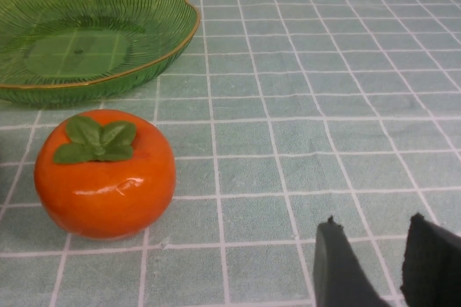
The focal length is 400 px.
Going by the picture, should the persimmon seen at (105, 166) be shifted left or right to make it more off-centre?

left

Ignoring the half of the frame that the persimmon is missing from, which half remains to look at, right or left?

left

